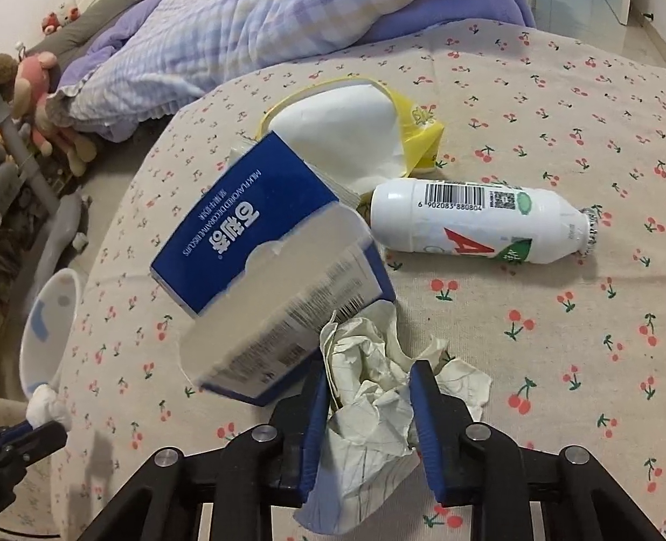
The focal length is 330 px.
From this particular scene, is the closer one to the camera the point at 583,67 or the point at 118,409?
the point at 118,409

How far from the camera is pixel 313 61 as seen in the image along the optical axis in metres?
0.346

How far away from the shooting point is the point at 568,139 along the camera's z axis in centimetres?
19.0

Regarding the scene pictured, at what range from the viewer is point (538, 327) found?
0.139 metres

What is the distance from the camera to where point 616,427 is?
101 mm

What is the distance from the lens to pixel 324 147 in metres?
0.174

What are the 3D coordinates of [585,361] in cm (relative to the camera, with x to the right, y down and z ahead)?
(12.2, 4.3, 12.3)

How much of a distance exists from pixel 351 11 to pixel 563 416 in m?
0.396

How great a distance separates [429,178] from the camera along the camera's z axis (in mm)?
200

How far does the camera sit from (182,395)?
18.2 cm

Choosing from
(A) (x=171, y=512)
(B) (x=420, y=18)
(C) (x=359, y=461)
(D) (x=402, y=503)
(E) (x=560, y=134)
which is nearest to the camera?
(A) (x=171, y=512)

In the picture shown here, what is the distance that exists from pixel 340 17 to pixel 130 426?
16.73 inches

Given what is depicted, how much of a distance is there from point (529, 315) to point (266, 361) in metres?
0.126

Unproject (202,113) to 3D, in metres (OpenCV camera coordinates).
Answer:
(-0.173, -0.202, 0.373)

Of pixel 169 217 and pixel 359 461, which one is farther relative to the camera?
pixel 169 217

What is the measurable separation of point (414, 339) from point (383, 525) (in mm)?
92

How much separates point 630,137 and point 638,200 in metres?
0.078

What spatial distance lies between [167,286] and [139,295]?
0.114 meters

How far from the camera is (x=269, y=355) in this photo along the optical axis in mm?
130

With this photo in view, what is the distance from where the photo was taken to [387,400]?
0.107 m

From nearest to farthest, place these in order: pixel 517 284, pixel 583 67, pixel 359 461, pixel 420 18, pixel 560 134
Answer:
pixel 359 461 → pixel 517 284 → pixel 560 134 → pixel 583 67 → pixel 420 18

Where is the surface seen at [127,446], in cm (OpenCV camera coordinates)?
(-14.8, 11.8, 17.6)

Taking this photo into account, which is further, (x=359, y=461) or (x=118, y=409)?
(x=118, y=409)
